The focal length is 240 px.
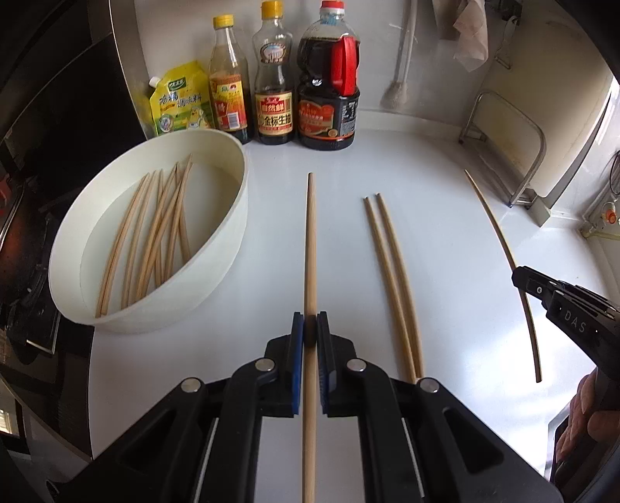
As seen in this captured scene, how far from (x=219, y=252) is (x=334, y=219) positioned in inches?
5.95

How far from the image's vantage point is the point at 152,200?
0.897 feet

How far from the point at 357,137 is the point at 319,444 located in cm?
46.6

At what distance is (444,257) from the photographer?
0.855 ft

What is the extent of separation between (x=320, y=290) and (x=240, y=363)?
0.106m

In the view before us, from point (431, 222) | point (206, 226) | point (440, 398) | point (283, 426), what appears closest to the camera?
point (440, 398)

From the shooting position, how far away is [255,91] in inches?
11.91

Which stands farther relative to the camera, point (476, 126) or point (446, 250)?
point (476, 126)

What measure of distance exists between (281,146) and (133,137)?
0.933 ft

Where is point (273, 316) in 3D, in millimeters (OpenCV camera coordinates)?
(-34, 55, 221)

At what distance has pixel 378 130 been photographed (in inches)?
16.70

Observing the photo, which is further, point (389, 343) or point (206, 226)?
point (206, 226)

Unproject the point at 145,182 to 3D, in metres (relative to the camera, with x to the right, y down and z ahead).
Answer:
(-0.256, -0.120, 0.292)

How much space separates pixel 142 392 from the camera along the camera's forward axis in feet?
0.554

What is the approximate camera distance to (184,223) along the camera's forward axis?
9.68 inches

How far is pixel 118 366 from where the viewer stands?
17.9cm

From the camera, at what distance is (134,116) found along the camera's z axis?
0.883ft

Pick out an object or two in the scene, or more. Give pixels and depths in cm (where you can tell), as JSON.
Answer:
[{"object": "yellow pouch", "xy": [180, 103], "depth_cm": 32.2}, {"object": "white oval tub", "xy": [236, 217], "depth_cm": 19.6}, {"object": "wooden chopstick", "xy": [310, 248], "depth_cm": 15.1}, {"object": "stove", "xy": [27, 248]}]
